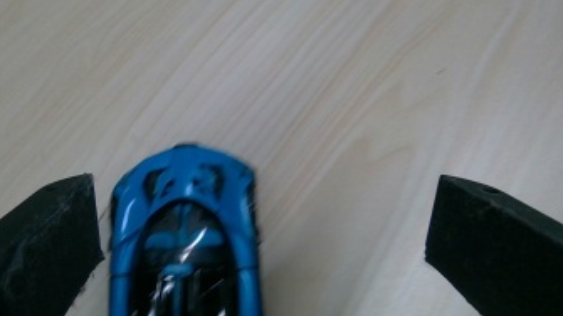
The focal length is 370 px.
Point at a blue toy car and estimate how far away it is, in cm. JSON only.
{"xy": [184, 289], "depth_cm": 14.3}
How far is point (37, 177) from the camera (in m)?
0.208
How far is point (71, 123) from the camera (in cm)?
21.8
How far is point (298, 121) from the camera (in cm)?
20.0
